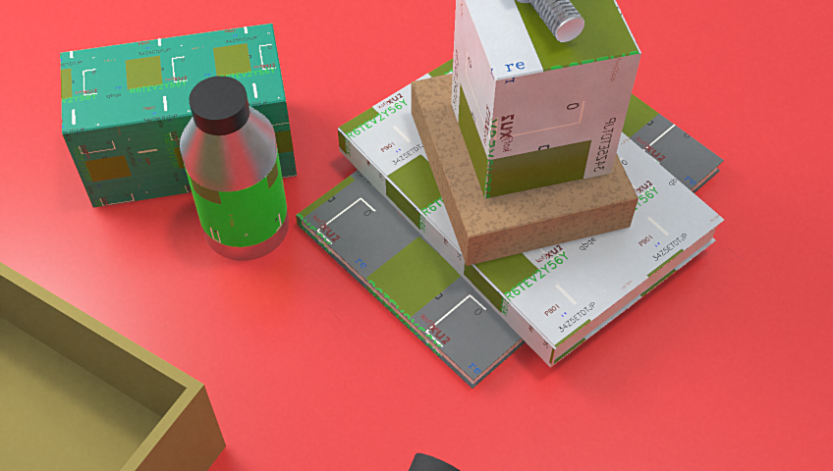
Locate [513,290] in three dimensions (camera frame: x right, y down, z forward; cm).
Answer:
(5.3, 3.1, 60.0)

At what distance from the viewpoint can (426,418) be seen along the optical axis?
1.949 ft

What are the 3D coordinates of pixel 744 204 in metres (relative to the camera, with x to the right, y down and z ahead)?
(0.202, -0.019, 0.674)

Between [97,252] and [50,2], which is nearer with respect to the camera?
[97,252]

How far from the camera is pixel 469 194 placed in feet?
1.97

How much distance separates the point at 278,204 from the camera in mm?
629

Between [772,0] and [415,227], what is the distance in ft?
1.07

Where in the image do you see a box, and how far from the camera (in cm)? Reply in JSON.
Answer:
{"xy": [151, 110], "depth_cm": 61.9}

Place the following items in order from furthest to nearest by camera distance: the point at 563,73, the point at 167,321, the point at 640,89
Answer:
1. the point at 640,89
2. the point at 167,321
3. the point at 563,73

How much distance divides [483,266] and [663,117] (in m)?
0.18

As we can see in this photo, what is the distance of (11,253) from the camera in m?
0.65

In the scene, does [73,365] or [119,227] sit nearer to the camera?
[73,365]

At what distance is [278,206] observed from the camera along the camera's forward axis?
0.63 metres

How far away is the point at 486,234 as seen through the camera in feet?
1.92

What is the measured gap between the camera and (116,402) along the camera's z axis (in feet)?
1.95

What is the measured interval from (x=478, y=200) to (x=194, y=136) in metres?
0.16

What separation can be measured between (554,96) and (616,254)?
0.387ft

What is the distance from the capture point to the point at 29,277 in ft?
2.11
